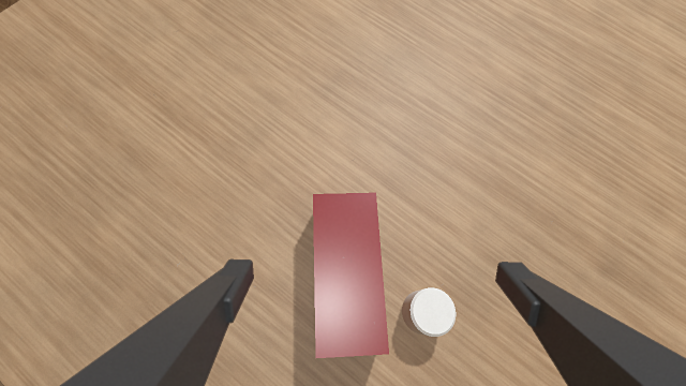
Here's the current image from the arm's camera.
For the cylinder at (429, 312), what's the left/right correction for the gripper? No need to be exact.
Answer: Lining my fingers up with the cylinder at (429, 312) takes a sideways move of 4 cm to the right.
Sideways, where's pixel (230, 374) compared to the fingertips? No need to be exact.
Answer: Measured left/right from the fingertips, pixel (230, 374) sits 8 cm to the left.
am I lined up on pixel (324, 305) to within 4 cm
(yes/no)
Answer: no
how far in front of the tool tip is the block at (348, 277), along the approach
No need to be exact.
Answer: Depth-wise, along the approach, the block at (348, 277) lies in front of the fingers by 8 cm.
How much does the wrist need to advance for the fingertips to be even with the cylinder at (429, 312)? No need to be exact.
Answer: The approach-axis offset between the TCP and the cylinder at (429, 312) is 8 cm.
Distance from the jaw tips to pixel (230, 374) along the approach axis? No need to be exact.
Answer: The along-axis distance from the fingertips to pixel (230, 374) works out to 7 cm.
